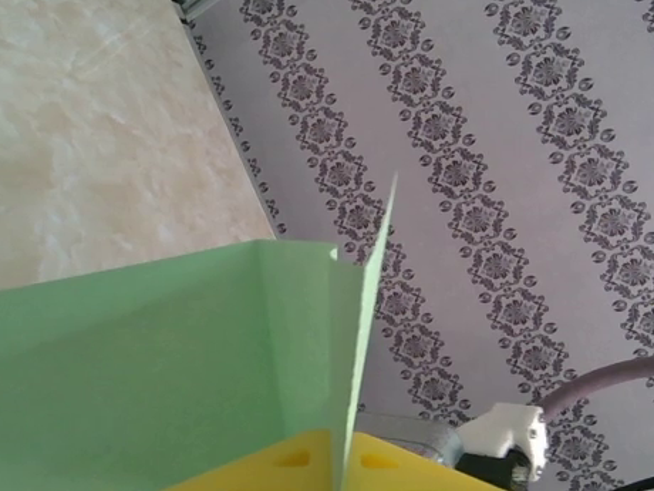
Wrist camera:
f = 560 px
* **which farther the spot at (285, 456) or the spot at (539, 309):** the spot at (539, 309)
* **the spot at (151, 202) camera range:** 48.0 cm
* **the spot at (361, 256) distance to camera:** 71.8 cm
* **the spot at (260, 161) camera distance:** 74.4 cm
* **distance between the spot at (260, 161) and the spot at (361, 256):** 18.4 cm
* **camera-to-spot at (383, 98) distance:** 67.8 cm
